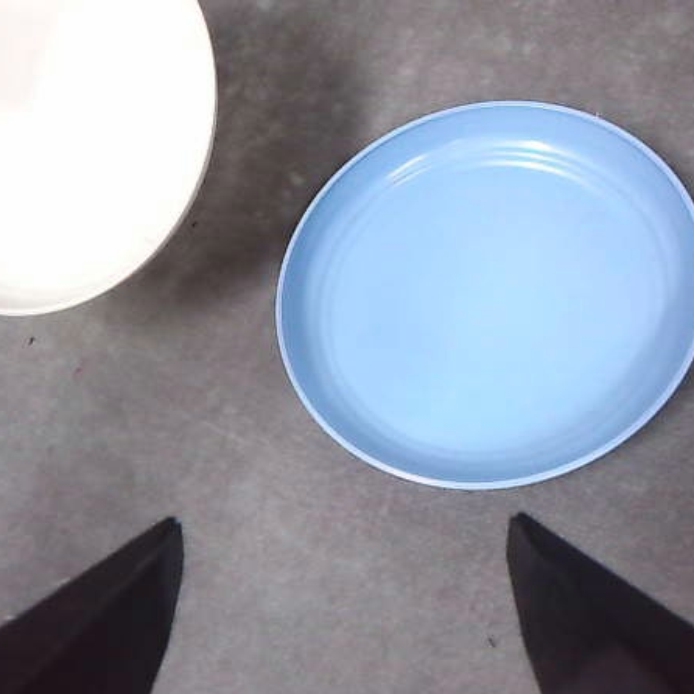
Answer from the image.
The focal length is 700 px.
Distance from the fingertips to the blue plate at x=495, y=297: 24 cm.
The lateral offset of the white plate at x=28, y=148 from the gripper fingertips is 16 cm left.
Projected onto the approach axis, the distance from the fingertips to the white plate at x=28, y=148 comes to 28 cm.
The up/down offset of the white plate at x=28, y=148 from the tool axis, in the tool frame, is 5 cm up.
